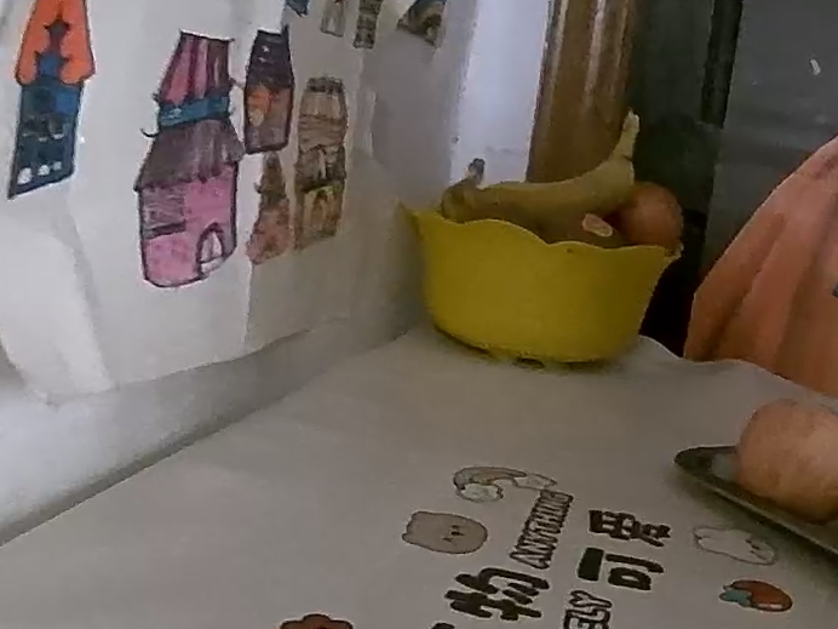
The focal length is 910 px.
**distance camera the yellow bowl @ x=503, y=290
Round it. Don't use digits.**
Sixty-three centimetres

**How long is the yellow bowl @ x=503, y=290 in reality? Round it. Don't use digits.**
Seventeen centimetres

